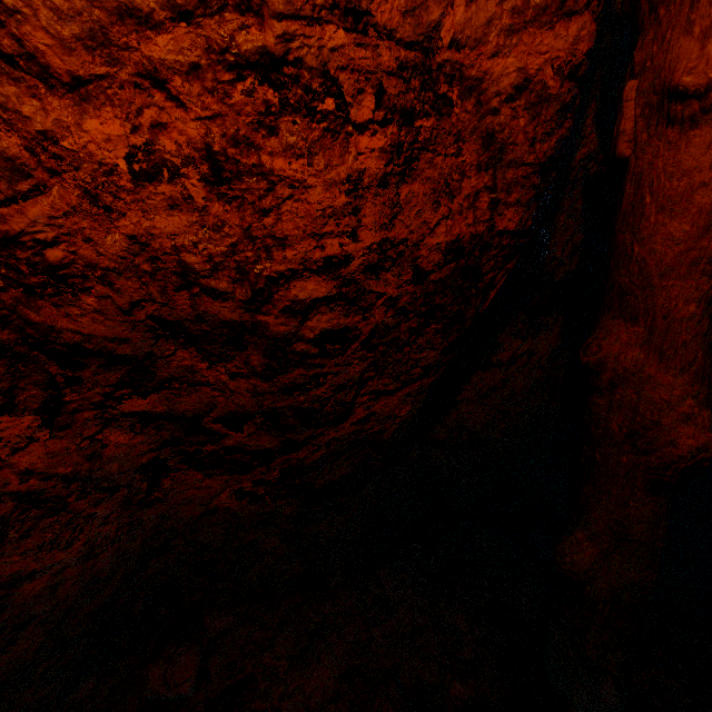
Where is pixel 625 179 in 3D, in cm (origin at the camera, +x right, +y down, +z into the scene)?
(88, -58, 117)

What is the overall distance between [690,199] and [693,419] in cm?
66

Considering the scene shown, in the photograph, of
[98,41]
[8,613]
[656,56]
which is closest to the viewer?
[98,41]

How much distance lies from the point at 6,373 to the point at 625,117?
2.17 metres

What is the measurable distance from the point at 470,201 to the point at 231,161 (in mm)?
895

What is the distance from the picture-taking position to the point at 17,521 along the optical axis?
4.09 ft

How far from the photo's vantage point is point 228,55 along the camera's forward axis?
971mm

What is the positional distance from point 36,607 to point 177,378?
990mm

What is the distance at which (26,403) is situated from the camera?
120 centimetres

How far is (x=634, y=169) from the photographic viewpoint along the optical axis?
1129 millimetres

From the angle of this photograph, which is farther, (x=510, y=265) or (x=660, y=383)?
(x=510, y=265)

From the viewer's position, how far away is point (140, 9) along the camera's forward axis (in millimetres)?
930

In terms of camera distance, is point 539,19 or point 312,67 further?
point 539,19

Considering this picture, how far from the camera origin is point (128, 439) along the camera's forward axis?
1.45 meters

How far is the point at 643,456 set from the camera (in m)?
1.20

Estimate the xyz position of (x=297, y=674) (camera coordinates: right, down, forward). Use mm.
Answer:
(-267, 1458, 1628)

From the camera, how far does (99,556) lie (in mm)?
1468

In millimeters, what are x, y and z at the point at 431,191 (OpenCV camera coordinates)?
(284, -621, 1348)

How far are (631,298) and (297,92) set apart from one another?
47.6 inches

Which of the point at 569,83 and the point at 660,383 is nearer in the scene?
the point at 660,383

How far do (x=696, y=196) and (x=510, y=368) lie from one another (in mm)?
1359

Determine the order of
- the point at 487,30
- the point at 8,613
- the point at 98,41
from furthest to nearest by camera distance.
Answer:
the point at 8,613 → the point at 487,30 → the point at 98,41

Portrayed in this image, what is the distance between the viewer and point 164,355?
4.40 feet
